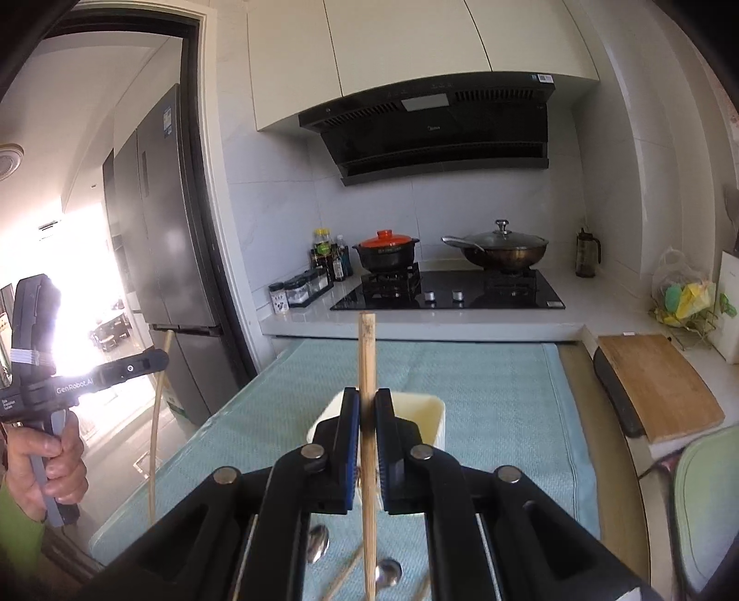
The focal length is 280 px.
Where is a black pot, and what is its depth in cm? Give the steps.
Location: (396, 257)
Edge pixels: (360, 259), (414, 253)
Span in the image = sqrt((414 - 360)^2 + (259 - 253)^2) = 54 px
Real span: about 19.9 cm
Distance = focal length * real span / span in the image = 280 * 19.9 / 54 = 103.2 cm
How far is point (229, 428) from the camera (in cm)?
54.4
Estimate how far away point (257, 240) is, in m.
0.96
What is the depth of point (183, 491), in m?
0.38
